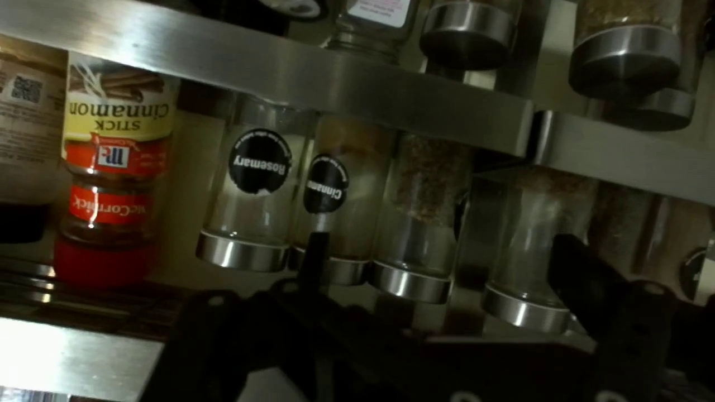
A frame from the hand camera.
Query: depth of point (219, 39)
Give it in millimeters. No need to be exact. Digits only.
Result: 158
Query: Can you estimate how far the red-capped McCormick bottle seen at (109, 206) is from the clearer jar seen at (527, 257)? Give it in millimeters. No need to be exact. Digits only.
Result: 206
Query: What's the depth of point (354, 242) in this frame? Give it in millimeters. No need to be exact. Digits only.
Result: 211
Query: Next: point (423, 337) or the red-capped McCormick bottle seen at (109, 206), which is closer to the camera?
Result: red-capped McCormick bottle seen at (109, 206)
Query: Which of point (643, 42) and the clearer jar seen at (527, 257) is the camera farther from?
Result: clearer jar seen at (527, 257)
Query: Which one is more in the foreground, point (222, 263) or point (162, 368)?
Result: point (162, 368)
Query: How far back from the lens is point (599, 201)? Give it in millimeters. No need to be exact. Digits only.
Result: 223
